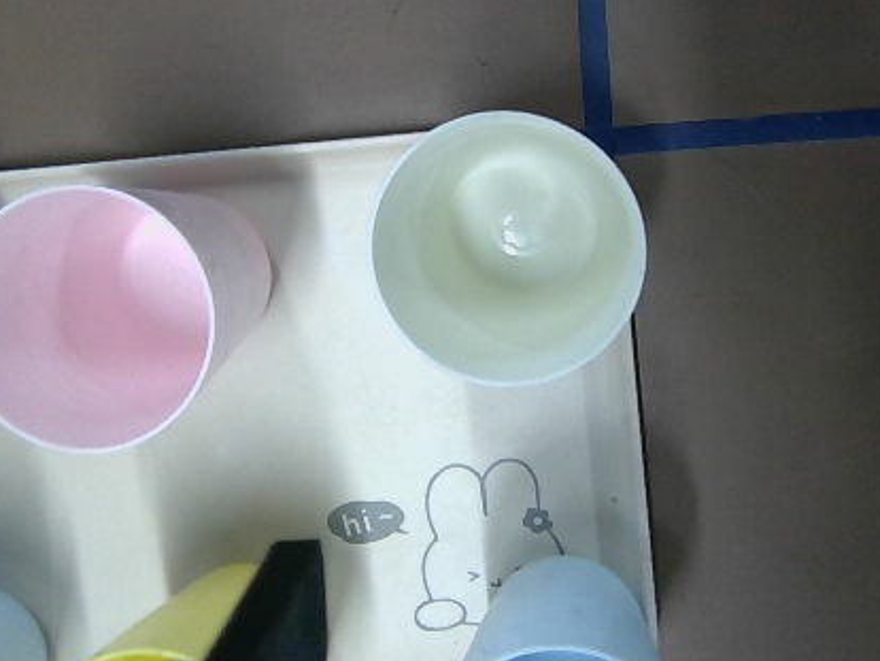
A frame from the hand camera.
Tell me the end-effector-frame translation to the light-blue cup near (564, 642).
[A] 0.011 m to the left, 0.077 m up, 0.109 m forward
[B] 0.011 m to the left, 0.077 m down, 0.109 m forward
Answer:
[B]
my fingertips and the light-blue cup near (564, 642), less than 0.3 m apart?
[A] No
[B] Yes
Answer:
[B]
